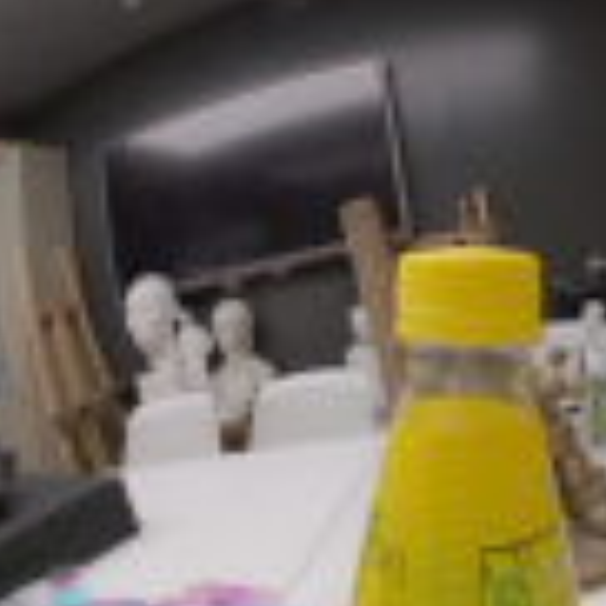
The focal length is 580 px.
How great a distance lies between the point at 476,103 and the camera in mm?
2427

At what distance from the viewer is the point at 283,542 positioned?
2.405ft

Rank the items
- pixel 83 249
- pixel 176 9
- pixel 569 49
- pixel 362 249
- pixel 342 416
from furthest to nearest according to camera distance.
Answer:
1. pixel 83 249
2. pixel 176 9
3. pixel 569 49
4. pixel 342 416
5. pixel 362 249

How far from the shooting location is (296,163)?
2.592 metres

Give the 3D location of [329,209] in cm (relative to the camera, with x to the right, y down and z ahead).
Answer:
(10.1, -41.2, 255.6)

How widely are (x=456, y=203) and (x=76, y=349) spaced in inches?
78.20

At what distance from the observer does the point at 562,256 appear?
2327mm

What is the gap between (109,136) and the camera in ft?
9.849

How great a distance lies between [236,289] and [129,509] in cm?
194.1

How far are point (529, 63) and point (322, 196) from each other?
1097 millimetres

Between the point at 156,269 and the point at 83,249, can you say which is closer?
the point at 156,269

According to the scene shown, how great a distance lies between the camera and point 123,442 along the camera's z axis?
2983mm

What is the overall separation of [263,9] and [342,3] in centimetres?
40.8

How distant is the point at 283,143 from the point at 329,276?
659 mm

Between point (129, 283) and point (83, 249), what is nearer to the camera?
point (129, 283)

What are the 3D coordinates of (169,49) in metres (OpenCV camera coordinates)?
(-0.800, -1.400, 2.880)

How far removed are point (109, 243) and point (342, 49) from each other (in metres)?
1.448

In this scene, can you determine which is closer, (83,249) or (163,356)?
(163,356)

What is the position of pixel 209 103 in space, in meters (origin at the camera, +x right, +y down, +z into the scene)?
(-0.501, -0.989, 2.716)

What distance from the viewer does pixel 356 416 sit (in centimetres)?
157.7

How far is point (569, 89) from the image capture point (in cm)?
230.1

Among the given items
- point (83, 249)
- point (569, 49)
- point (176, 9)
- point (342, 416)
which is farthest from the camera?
point (83, 249)

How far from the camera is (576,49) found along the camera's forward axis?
2285mm
